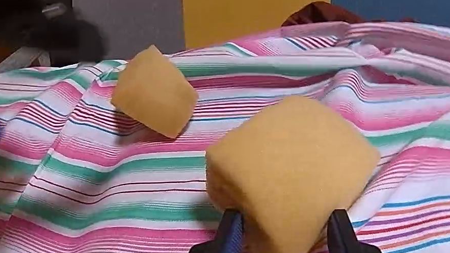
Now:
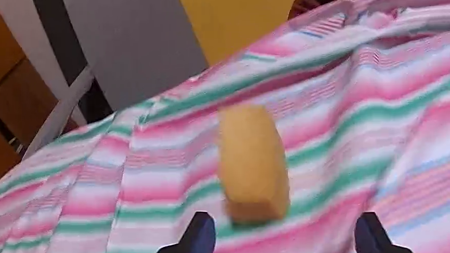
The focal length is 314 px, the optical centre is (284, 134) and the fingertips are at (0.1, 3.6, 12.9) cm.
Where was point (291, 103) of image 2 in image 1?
[260, 104]
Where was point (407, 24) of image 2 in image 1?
[399, 62]
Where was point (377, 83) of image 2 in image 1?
[354, 109]
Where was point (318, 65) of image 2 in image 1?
[298, 75]
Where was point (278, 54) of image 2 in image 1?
[260, 53]
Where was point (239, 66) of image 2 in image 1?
[216, 52]
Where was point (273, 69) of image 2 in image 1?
[251, 64]
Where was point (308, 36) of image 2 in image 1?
[295, 46]
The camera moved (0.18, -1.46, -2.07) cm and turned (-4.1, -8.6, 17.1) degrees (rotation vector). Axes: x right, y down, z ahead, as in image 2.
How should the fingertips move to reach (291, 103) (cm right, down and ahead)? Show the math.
Match in image 1: (260, 104)
Lens distortion: small
Without the rotation = (260, 104) rotated by (4.1, 8.6, -17.1) degrees = (295, 83)
Shift in y = 83 - 103 = -20 px
Pixels from centre = 83 - 134 = -51 px
Depth = (focal length * move down - pixels from centre * move ahead) / shift = (314 * (-1.46) - (-51) * (-2.07)) / (-20) = (-458.44 - 105.57) / (-20) = -564.01 / (-20) = 28.2 cm
Right of the camera = (x - centre x) * depth / focal length = (291 - 284) * 28.2 / 314 = 0.6 cm
Down from the camera = (y - centre y) * depth / focal length = (103 - 134) * 28.2 / 314 = -2.8 cm
From the fingertips = (right, down, depth) - fingertips = (0.6, -2.8, 28.2) - (0.1, 3.6, 12.9) = (0.5, -6.4, 15.3) cm
Between the fingers? no
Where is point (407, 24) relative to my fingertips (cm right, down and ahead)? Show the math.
Match in image 1: (399, 62)
Lens distortion: too large to triangulate
Depth: about 29.7 cm
Right of the camera: about 13.0 cm
Down from the camera: about -11.6 cm
From the fingertips = (right, down, depth) - fingertips = (13.0, -11.6, 29.7) - (0.1, 3.6, 12.9) = (12.9, -15.2, 16.8) cm
Between the fingers? no
